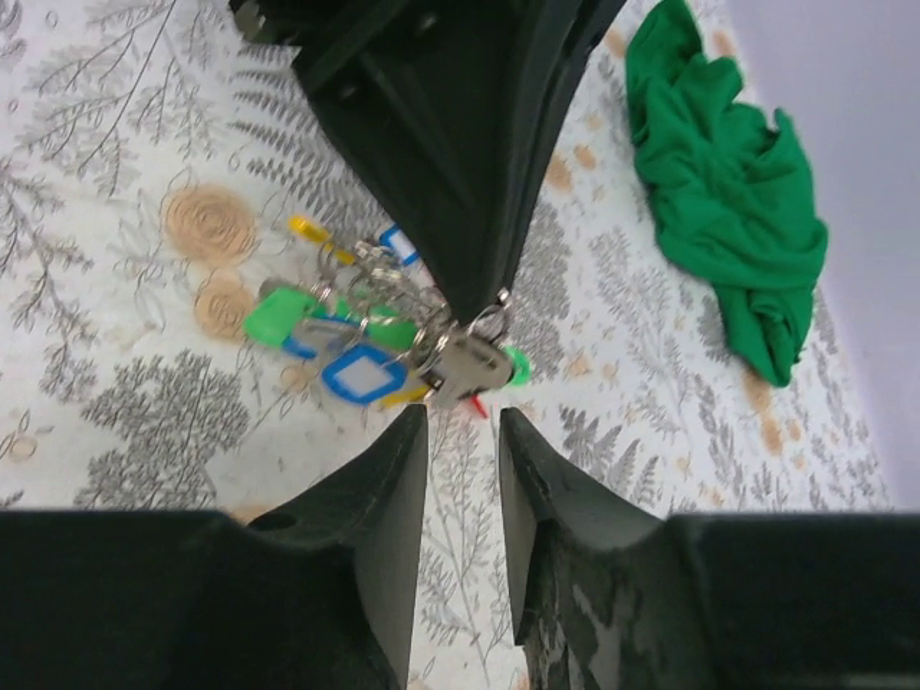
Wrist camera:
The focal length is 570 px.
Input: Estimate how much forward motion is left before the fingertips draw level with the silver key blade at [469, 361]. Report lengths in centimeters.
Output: 2.8 cm from the fingertips.
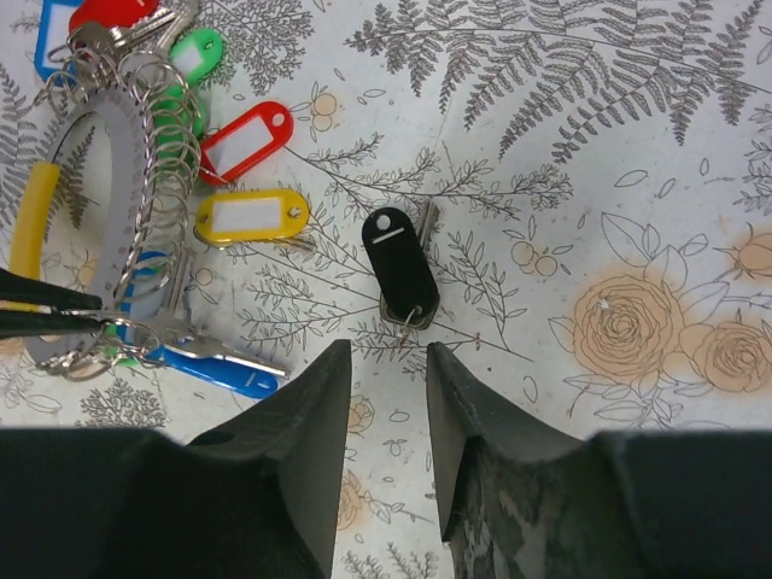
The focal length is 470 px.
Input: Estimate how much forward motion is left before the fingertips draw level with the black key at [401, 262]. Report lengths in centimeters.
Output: 5.2 cm from the fingertips.
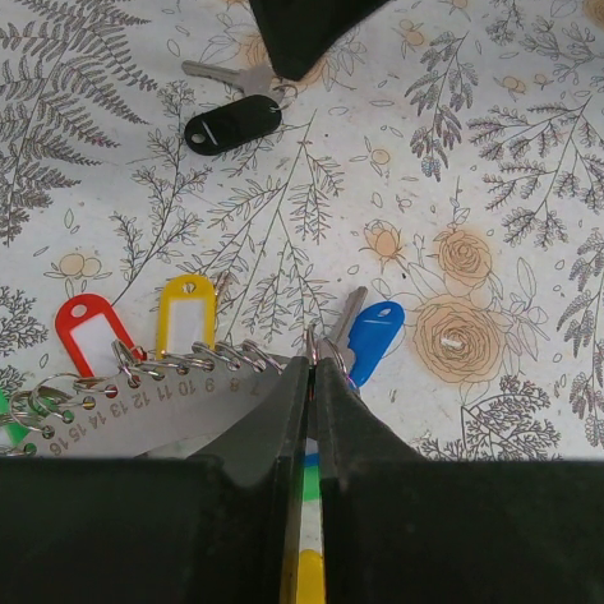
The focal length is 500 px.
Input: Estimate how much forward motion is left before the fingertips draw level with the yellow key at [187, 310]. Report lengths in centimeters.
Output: 4.5 cm from the fingertips.
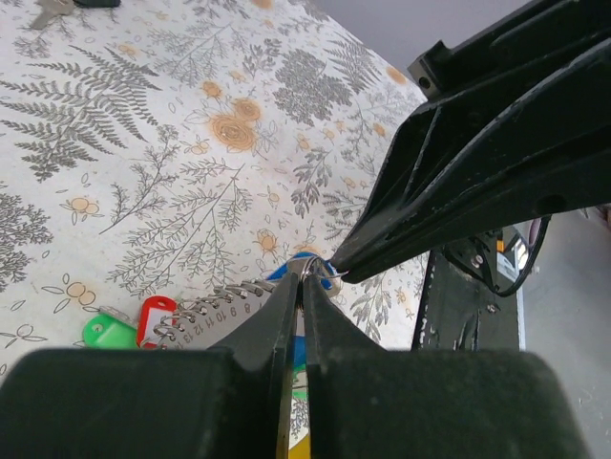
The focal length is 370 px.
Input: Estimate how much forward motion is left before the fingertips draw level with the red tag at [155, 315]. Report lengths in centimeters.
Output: 2.3 cm from the fingertips.
